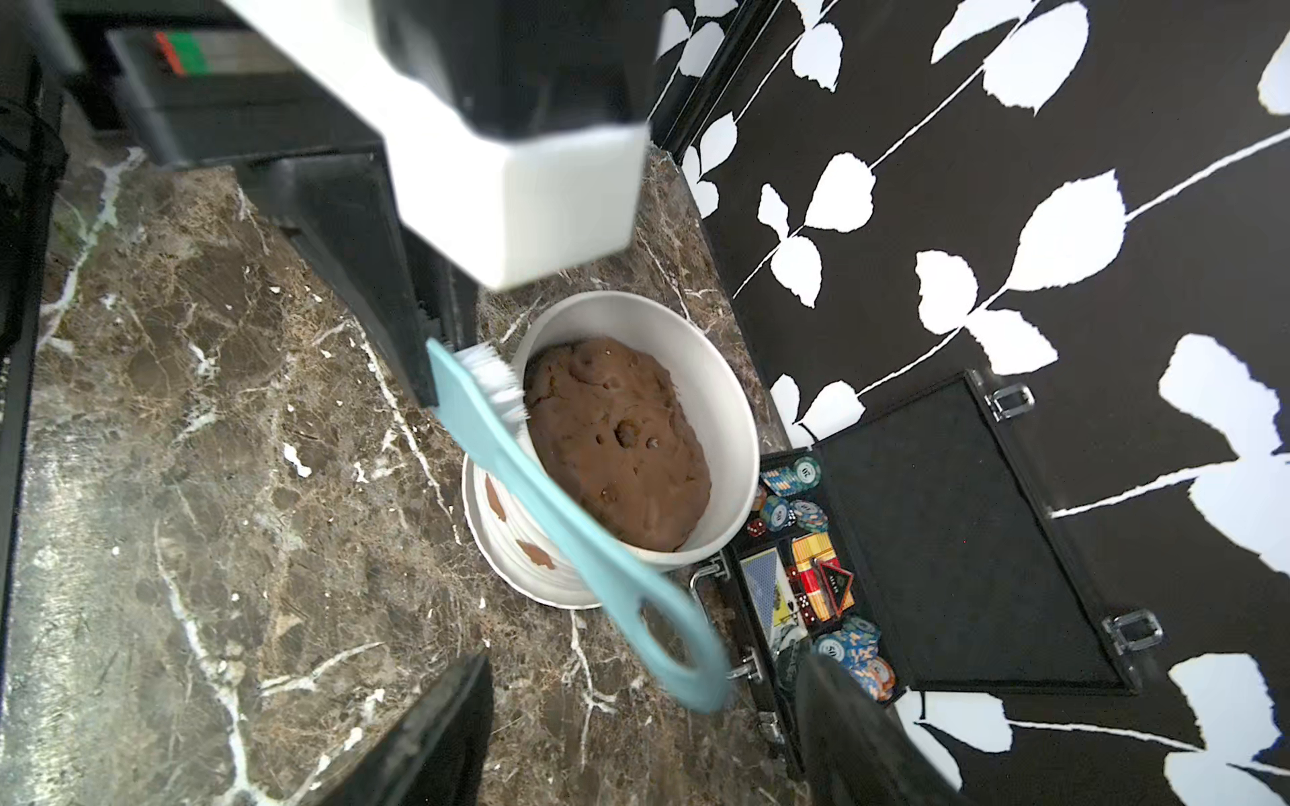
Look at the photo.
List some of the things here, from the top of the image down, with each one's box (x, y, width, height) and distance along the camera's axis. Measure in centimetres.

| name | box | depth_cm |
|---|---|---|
| white bowl | [463, 291, 296, 316] | 38.5 |
| black open case | [691, 371, 472, 400] | 49.5 |
| white plate | [462, 456, 139, 154] | 37.8 |
| poker chip | [793, 456, 29, 35] | 60.0 |
| poker chip | [761, 467, 43, 29] | 56.9 |
| poker chip | [761, 495, 34, 37] | 54.4 |
| poker chip | [791, 500, 37, 33] | 56.5 |

